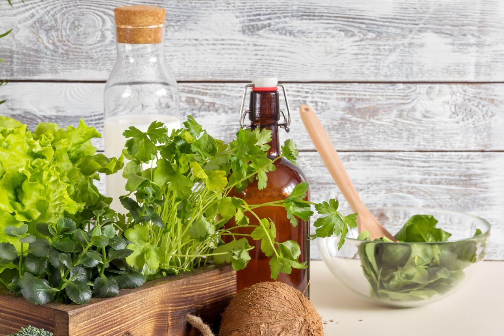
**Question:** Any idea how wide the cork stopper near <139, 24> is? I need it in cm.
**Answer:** Close to 6 cm.

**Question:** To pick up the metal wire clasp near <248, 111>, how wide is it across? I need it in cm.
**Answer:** Around 7 cm across.

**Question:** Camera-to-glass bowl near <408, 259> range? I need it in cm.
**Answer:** I'd estimate 98 cm.

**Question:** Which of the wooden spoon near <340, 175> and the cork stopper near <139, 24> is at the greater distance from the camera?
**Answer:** The wooden spoon, I'd say.

